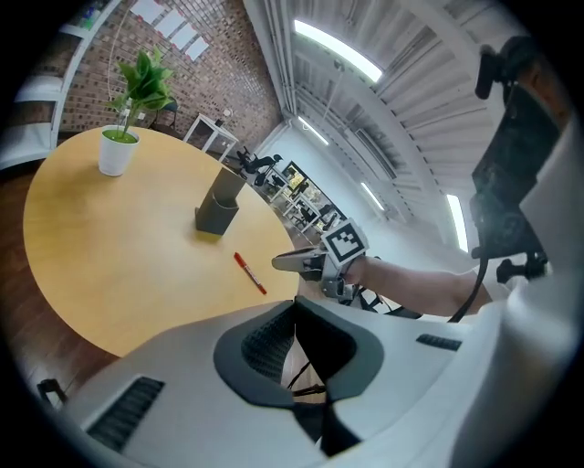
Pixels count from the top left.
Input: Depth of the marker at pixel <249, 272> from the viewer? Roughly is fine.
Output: Approximately 0.34 m.
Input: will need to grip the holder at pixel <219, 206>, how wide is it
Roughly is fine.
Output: Approximately 0.09 m.
